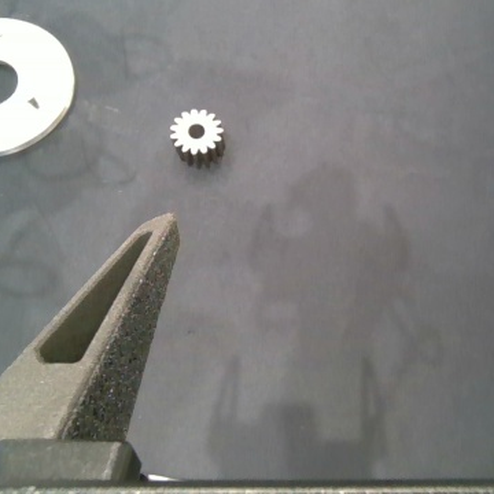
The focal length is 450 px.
Width across the gear located at (x=196, y=131), please. Answer: 43 mm
If I'm looking through this camera, how far away is the gear located at (x=196, y=131)? Answer: 376 mm
